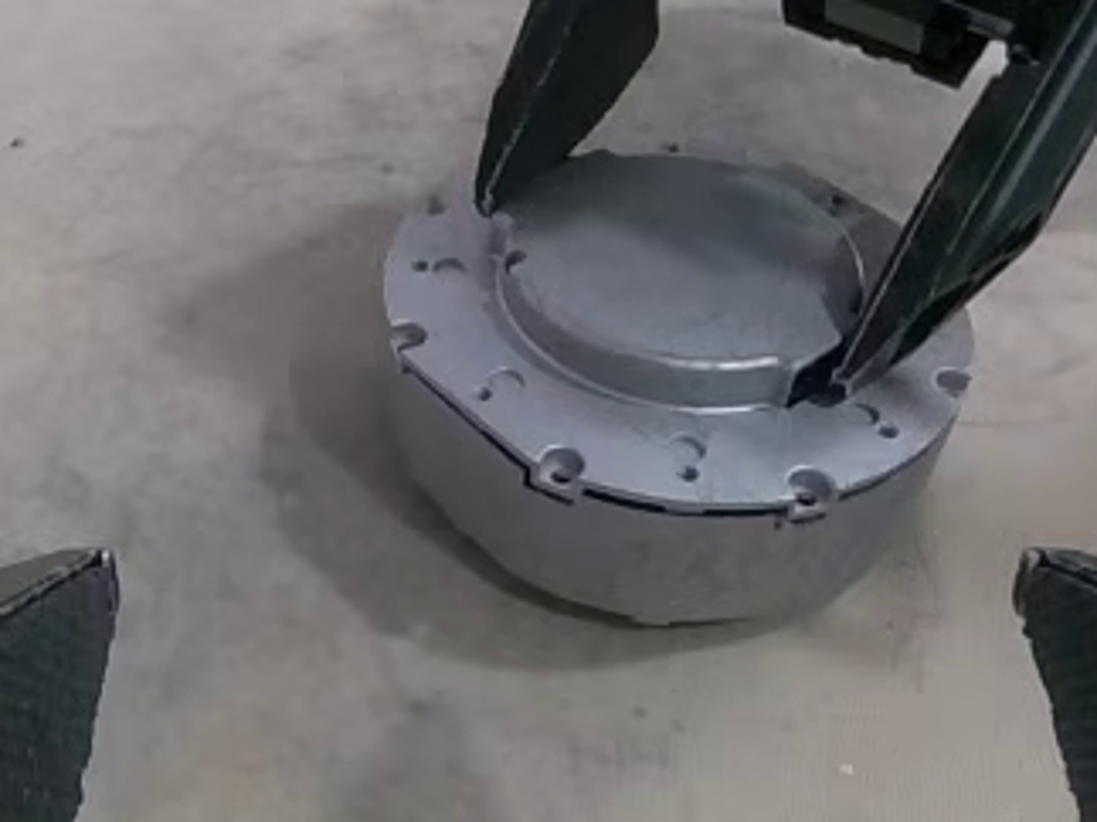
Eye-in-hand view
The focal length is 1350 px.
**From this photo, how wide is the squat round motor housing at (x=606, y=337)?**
0.086 m

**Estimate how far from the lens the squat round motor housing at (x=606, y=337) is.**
0.195 m

